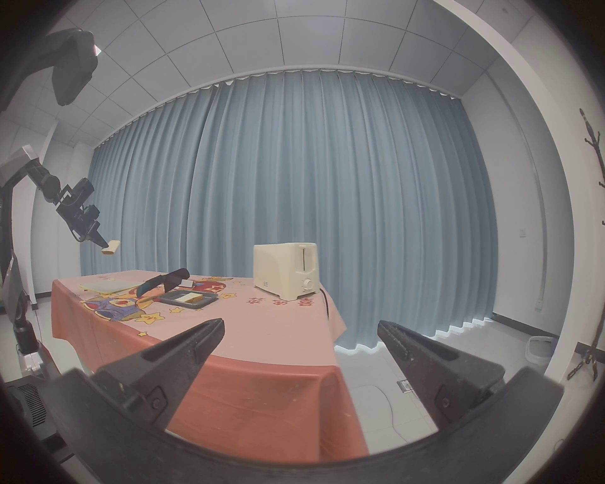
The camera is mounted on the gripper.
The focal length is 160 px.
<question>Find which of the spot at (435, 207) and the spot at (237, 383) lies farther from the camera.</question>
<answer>The spot at (435, 207).</answer>
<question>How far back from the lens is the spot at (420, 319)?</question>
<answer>Roughly 118.0 centimeters.</answer>
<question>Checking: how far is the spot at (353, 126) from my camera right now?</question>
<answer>Roughly 126.4 centimeters.</answer>
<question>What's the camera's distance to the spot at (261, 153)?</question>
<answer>Roughly 130.4 centimeters.</answer>
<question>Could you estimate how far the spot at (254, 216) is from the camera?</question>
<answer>Roughly 126.7 centimeters.</answer>
